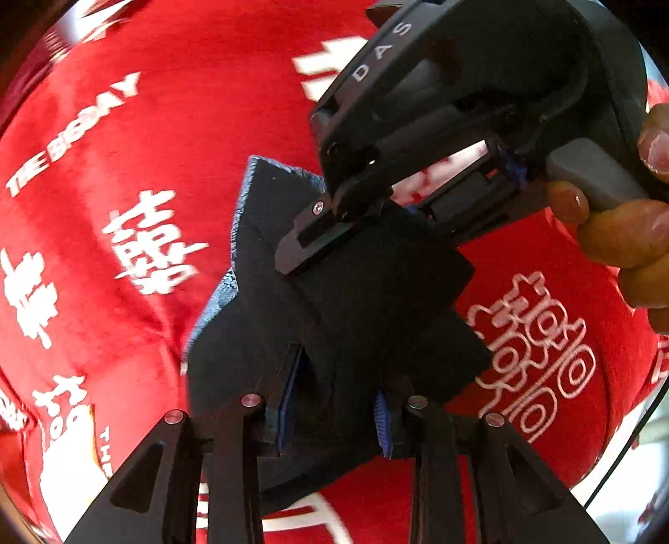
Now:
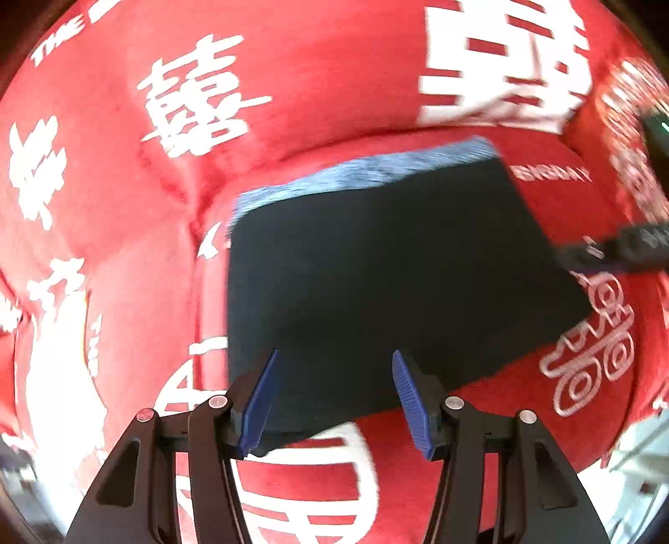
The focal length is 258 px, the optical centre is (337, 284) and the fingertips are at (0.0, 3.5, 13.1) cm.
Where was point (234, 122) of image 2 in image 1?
[184, 267]
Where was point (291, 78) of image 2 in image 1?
[217, 225]
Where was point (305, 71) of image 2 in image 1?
[226, 218]
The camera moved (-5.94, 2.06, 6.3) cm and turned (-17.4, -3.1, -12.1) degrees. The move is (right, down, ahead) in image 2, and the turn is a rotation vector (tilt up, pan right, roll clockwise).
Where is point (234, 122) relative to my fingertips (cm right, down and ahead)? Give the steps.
Match in image 1: (184, 267)
Lens distortion: too large to triangulate
Depth by eye ≈ 22.5 cm
Right of the camera ≈ -11.1 cm
Down from the camera ≈ -17.6 cm
From the fingertips = (right, down, depth) - fingertips = (-11.1, -17.6, 22.5) - (0.0, 3.5, 13.1) = (-11.1, -21.1, 9.4) cm
Would the fingertips close on that exact spot? no
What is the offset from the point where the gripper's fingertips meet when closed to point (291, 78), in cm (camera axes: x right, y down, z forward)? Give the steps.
Match in image 1: (217, 225)
Lens distortion: large, but it mostly cancels out here
With the camera's turn undone = (217, 225) rotated by (17.4, 3.1, 12.1) degrees = (243, 110)
Parallax in x = 243 - 291 = -48 px
Pixels from centre = 243 - 337 = -94 px
Depth = (focal length · move right - pixels from centre · move ahead) / parallax = (258 · (-5.94) - (-94) · 6.3) / (-48) = (-1532.52 - (-592.2)) / (-48) = -940.32 / (-48) = 19.6 cm
Right of the camera ≈ -4.6 cm
Down from the camera ≈ -20.8 cm
From the fingertips = (right, down, depth) - fingertips = (-4.6, -20.8, 19.6) - (0.0, 3.5, 13.1) = (-4.6, -24.3, 6.5) cm
Would the fingertips close on that exact spot? no
